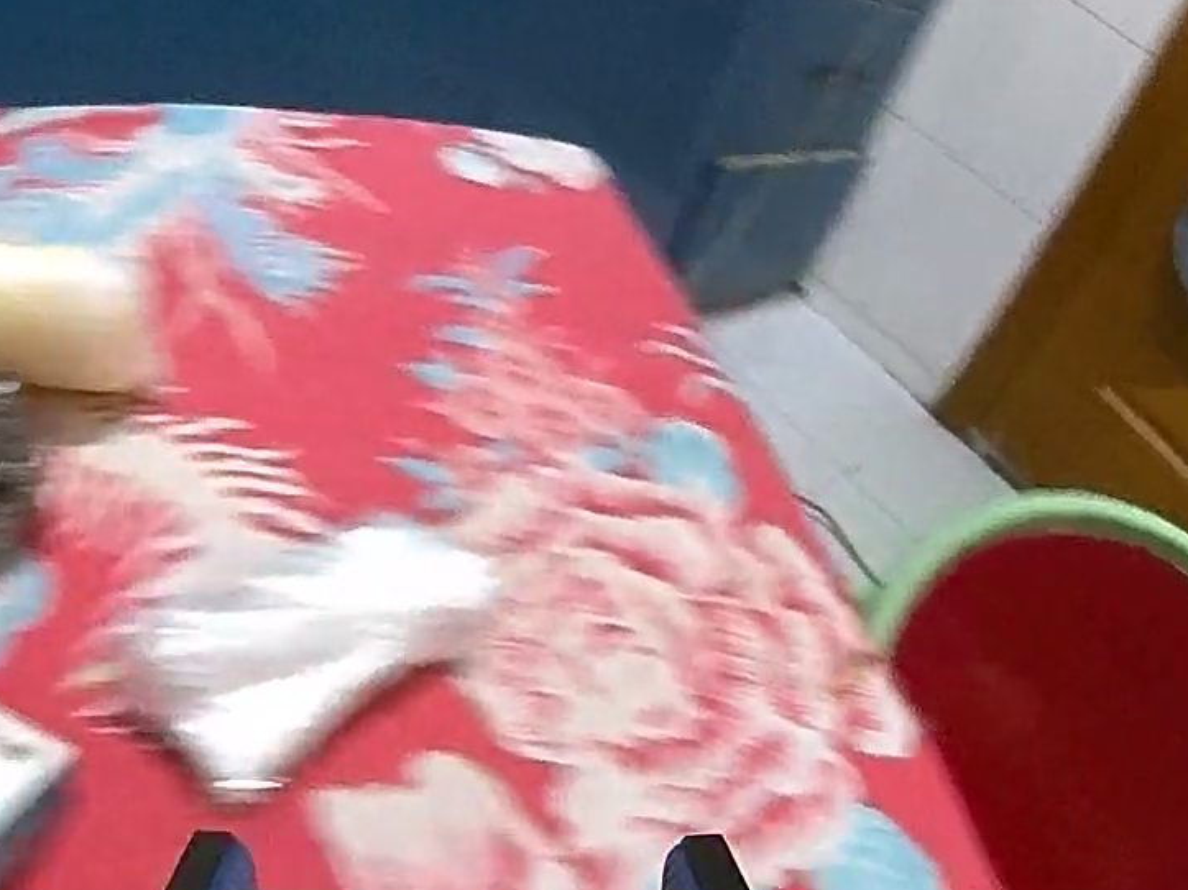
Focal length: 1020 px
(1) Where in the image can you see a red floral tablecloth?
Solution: 490,654
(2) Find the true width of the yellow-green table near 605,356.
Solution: The camera can't see the yellow-green table from here.
